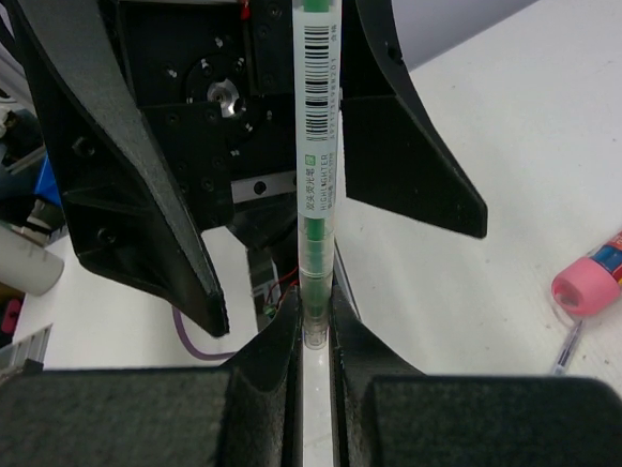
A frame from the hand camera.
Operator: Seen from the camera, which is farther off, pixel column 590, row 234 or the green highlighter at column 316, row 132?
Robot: pixel column 590, row 234
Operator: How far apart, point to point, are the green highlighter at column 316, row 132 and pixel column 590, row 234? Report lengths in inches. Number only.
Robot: 16.0
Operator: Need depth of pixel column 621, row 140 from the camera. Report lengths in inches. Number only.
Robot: 16.9
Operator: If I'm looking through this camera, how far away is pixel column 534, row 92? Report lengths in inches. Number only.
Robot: 20.3
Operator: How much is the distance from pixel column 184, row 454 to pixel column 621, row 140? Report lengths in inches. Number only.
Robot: 21.0
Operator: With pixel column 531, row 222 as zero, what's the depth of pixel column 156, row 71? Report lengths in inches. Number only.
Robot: -10.7
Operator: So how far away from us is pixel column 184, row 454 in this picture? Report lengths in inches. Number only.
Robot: 1.2
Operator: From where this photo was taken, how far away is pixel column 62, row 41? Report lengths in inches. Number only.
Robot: 4.3
